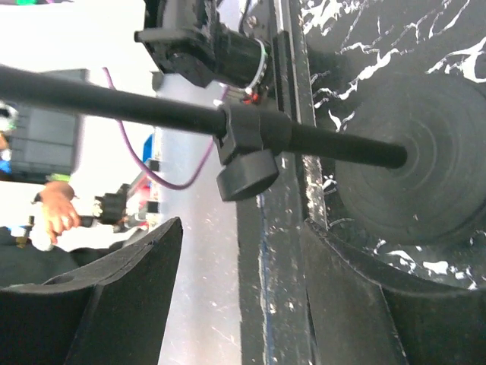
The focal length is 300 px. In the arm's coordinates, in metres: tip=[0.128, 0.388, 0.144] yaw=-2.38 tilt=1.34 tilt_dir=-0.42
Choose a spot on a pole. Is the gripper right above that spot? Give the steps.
Pole: at (152, 110)
Going straight down, the gripper lands at: (381, 236)
Gap right in the image: about 0.023 m (as if seen from straight overhead; perspective puts the point's pixel left of the landing spot)
Gap up in the image: about 0.036 m
Image right, in the arm's axes = (cos(yaw), sin(yaw)) = (cos(-2.38), sin(-2.38)) = (-0.724, -0.690)
Image up, in the arm's axes = (-sin(yaw), cos(yaw)) = (0.690, -0.724)
Move = gap right * image right + gap up * image up = 0.023 * (-0.724, -0.690) + 0.036 * (0.690, -0.724) = (0.008, -0.042) m
New position = tip + move = (0.128, 0.388) + (0.008, -0.042) = (0.136, 0.346) m
Length of the move = sqrt(0.008^2 + (-0.042)^2) = 0.043 m
Lined up (within 0.02 m)? 0.043 >= 0.02, so no
